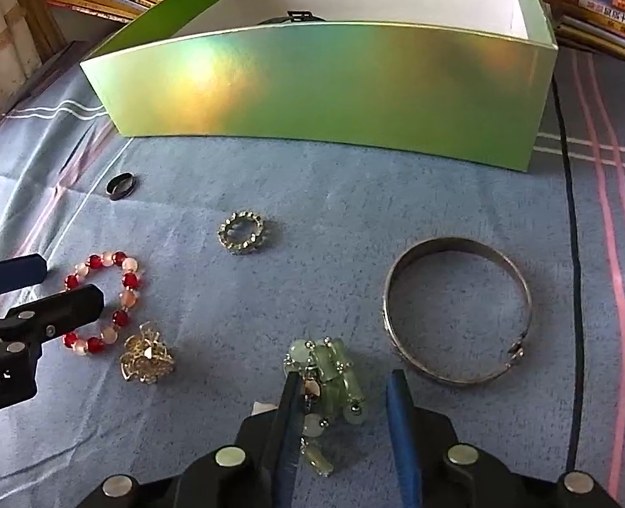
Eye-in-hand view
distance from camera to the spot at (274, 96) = 19.1 cm
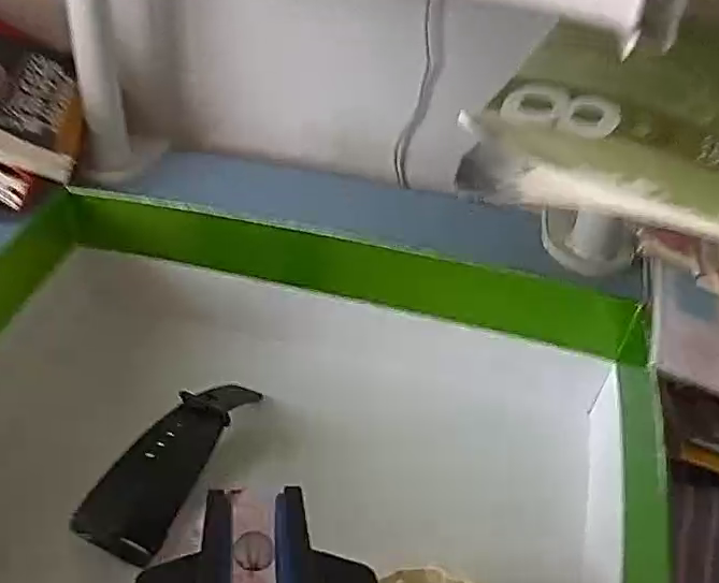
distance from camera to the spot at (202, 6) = 44.1 cm
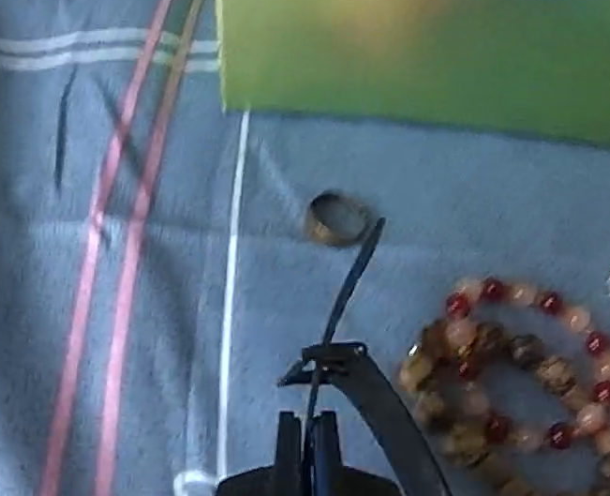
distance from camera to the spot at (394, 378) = 15.7 cm
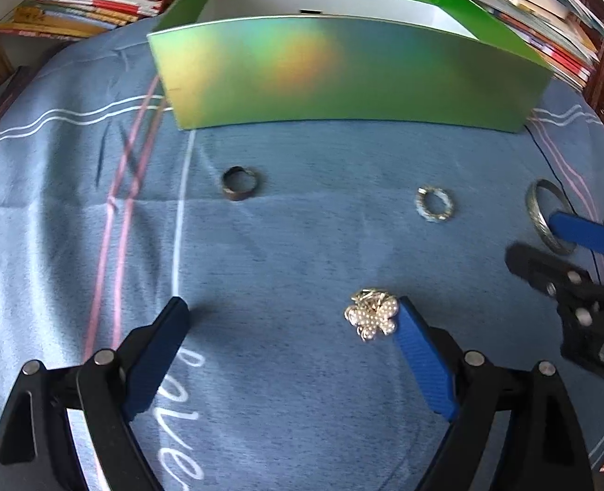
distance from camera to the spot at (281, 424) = 10.1 cm
